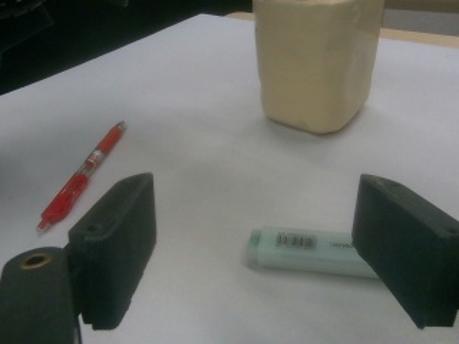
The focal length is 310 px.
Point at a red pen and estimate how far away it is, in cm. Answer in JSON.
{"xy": [56, 211], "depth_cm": 24.5}
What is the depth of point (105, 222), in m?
0.072
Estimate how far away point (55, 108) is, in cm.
40.4
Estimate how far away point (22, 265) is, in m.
0.063
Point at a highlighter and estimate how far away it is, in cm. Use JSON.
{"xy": [316, 251], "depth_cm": 17.5}
